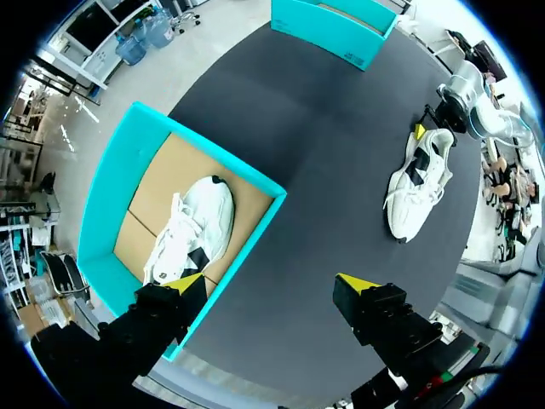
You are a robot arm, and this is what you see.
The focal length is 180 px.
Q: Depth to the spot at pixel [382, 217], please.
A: 34.0 cm
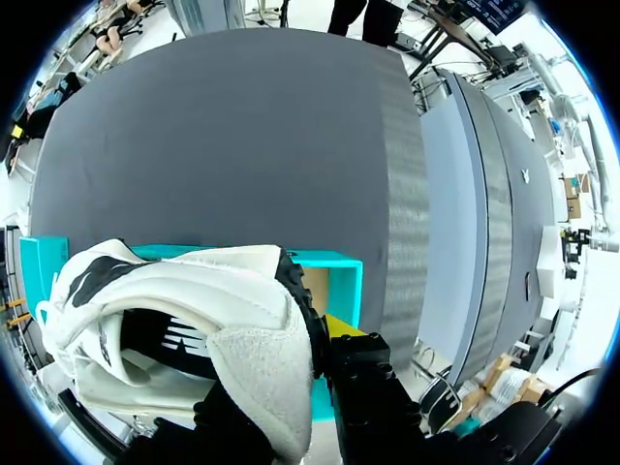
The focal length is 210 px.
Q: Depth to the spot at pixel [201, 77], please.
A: 34.0 cm
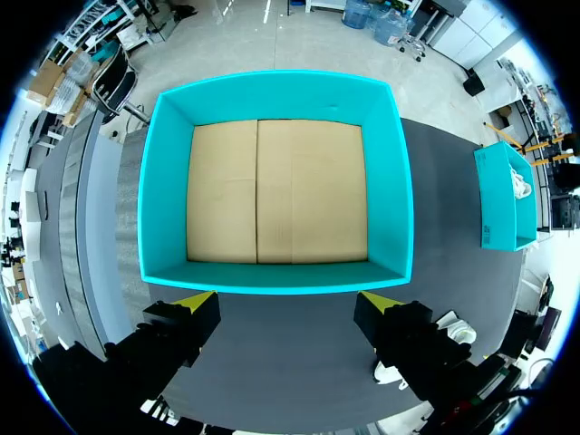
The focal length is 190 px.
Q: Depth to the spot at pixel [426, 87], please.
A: 112.4 cm
